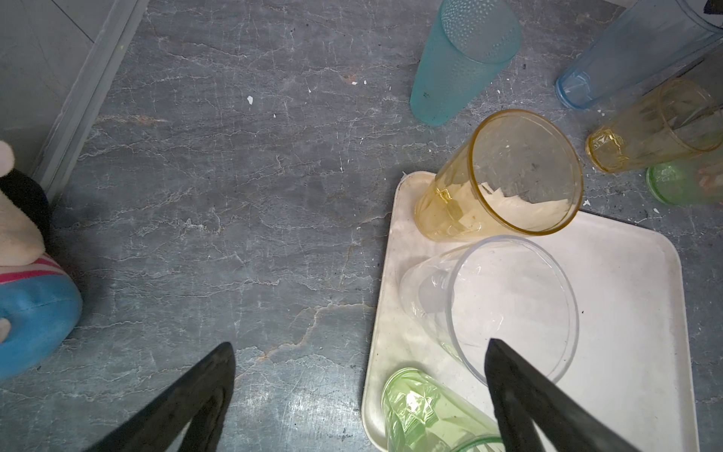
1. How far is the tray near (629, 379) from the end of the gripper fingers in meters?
0.393 metres
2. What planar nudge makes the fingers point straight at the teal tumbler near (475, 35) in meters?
right 0.102 metres / up 0.121 metres
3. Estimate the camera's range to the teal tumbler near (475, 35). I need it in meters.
0.225 metres
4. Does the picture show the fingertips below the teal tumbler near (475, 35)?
yes
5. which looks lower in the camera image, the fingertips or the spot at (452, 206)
the fingertips
